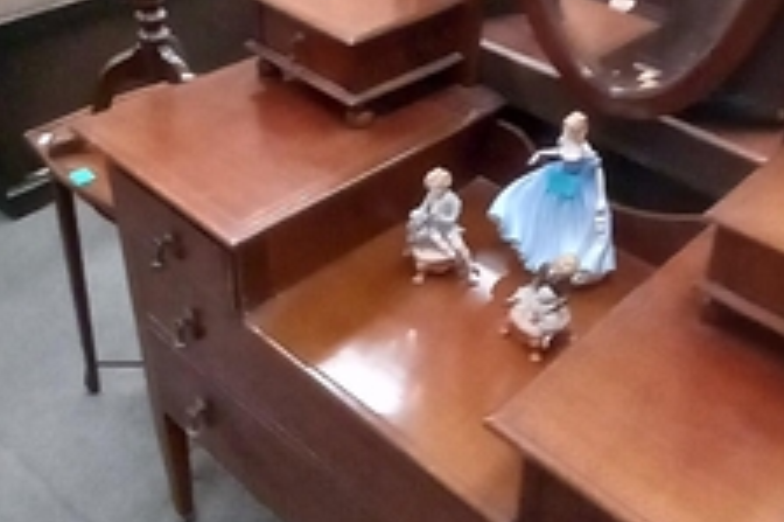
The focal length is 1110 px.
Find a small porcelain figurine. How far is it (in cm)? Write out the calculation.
Location: (561, 208)
Endpoints: (565, 117), (575, 285)
Size in the image = √((575 − 565)² + (285 − 117)²) = 168 px
Physical size ≈ 18.2 cm
Distance from the camera = focal length × physical size / size in the image = 1110 × 18.2 / 168 = 120.2 cm
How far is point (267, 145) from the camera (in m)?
1.24
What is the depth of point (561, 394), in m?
0.92
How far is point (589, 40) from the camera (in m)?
1.23
